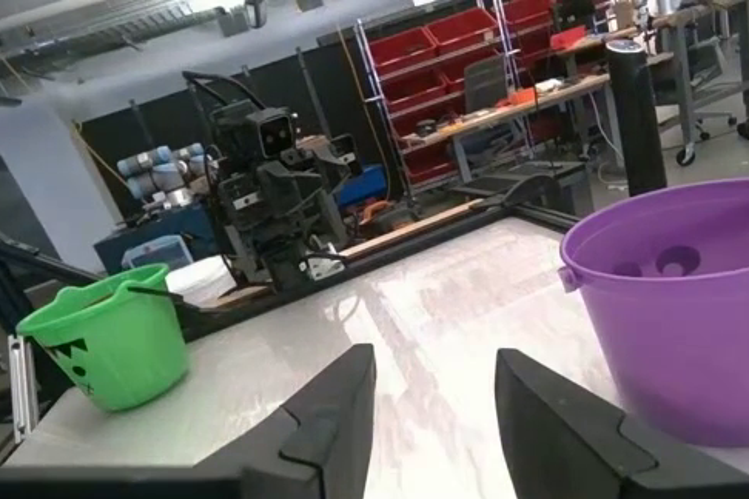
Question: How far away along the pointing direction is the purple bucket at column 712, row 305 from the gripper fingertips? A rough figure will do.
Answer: 5 in

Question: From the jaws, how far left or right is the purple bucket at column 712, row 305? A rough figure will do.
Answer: Right by 6 in

